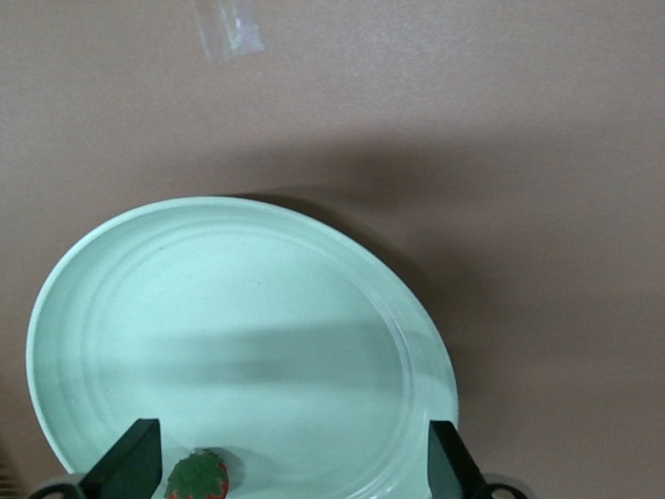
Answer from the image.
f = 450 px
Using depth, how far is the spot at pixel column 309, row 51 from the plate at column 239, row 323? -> Straight line: 12.2 cm.
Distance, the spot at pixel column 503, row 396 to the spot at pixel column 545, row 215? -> Straight line: 8.9 cm.
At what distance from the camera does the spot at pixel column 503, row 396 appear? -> Approximately 21.4 cm.
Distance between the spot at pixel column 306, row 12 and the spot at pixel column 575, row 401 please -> Best guess: 20.7 cm.
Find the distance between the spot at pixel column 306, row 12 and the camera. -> Maybe 17.3 cm.
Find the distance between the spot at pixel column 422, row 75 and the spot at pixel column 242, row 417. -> approx 18.0 cm
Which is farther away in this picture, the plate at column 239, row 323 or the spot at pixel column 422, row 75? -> The plate at column 239, row 323, it's more distant.
